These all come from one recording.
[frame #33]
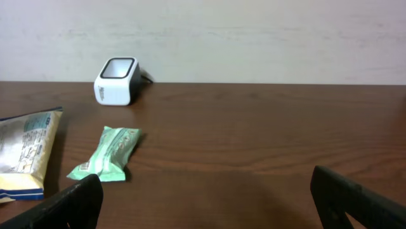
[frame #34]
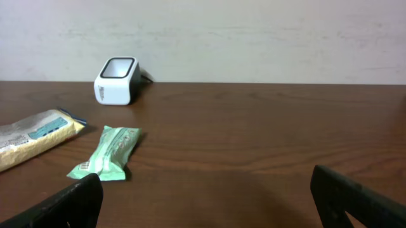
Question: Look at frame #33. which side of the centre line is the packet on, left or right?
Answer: Left

